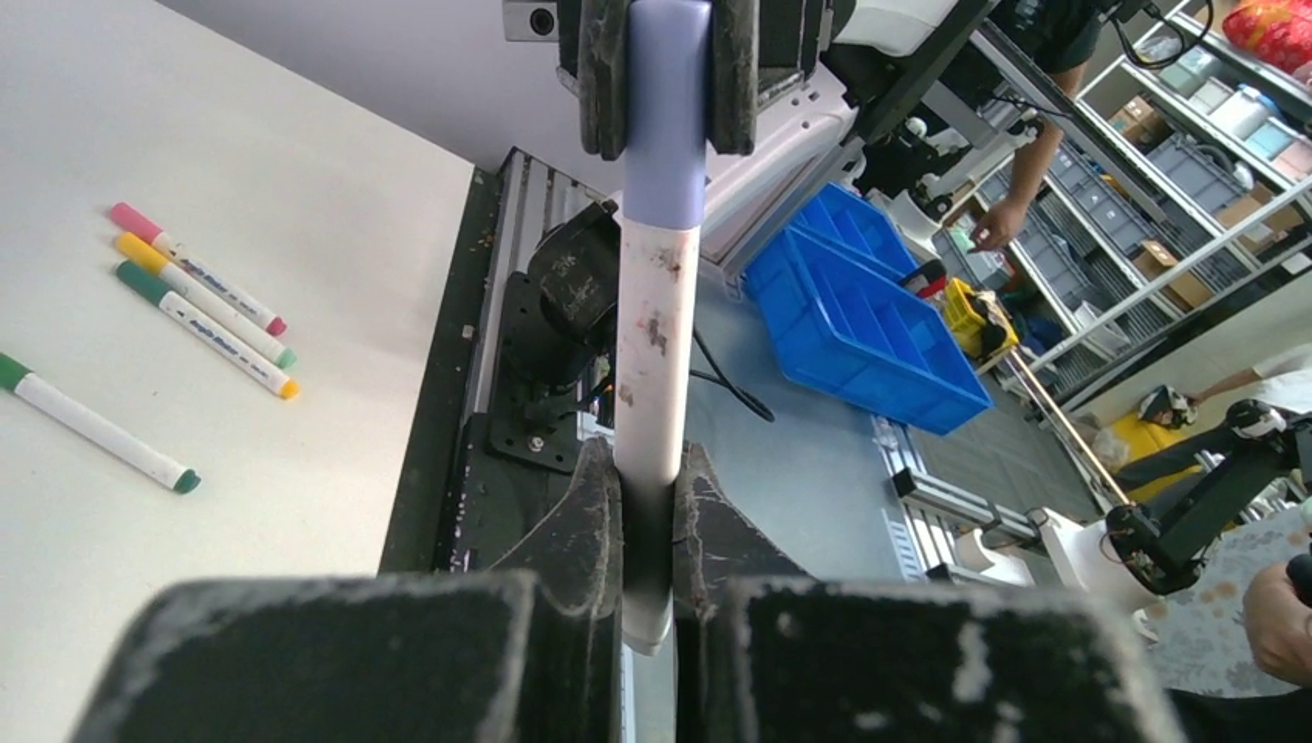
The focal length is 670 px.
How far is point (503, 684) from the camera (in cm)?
3.2
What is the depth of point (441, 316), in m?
0.530
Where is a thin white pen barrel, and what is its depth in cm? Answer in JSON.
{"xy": [34, 387], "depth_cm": 32.7}
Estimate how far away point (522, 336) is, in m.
0.500
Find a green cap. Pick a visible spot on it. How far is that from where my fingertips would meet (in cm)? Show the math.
Where the fingertips would meet: pixel (652, 454), depth ≈ 14.9 cm
Green cap: pixel (129, 271), depth ≈ 39.1 cm
Forward = object depth − fingertip depth = 39.1 − 14.9 = 24.2 cm
Right of the fingertips ≈ -31.4 cm
Down from the fingertips ≈ -7.9 cm
Total distance = √(forward² + right² + down²) = √(24.2² + (-31.4)² + (-7.9)²) = 40.4 cm
